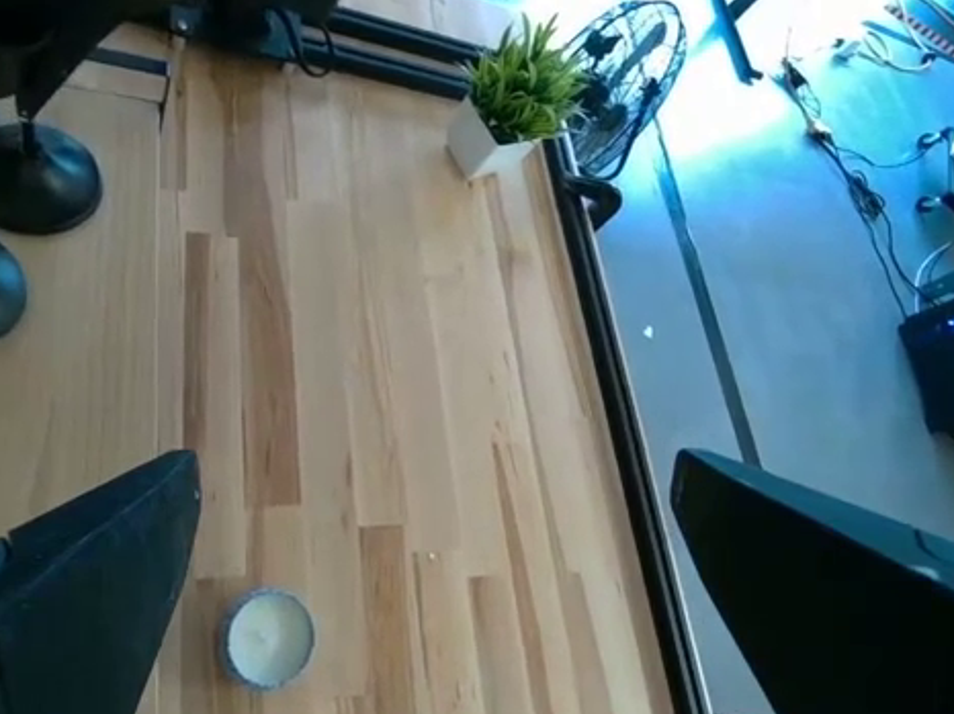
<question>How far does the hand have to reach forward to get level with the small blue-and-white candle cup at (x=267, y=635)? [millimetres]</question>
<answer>About 250 millimetres</answer>
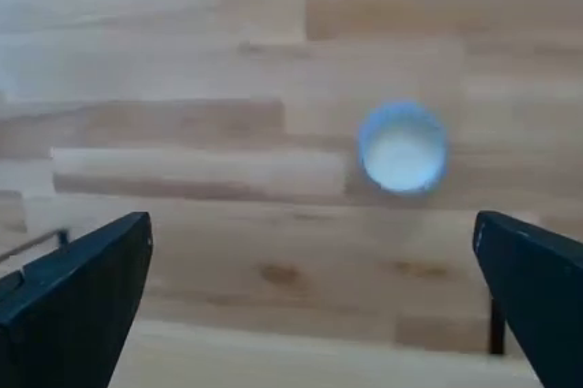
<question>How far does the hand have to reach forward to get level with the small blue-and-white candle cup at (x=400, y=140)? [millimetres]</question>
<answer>About 205 millimetres</answer>
